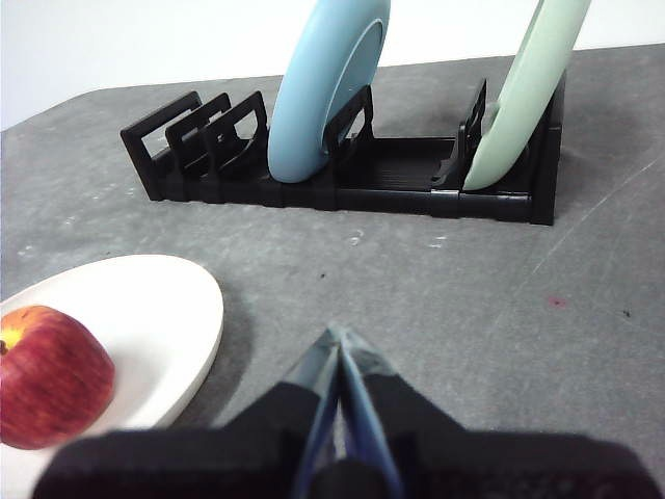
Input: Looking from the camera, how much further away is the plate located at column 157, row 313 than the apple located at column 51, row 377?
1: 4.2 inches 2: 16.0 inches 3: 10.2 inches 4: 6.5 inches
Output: 1: 4.2 inches
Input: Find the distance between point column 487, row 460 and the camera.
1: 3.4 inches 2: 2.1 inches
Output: 2: 2.1 inches
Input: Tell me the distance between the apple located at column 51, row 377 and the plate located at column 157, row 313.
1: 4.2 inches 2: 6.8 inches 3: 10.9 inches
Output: 1: 4.2 inches
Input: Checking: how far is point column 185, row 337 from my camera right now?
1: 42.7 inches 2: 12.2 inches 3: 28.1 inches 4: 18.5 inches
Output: 2: 12.2 inches
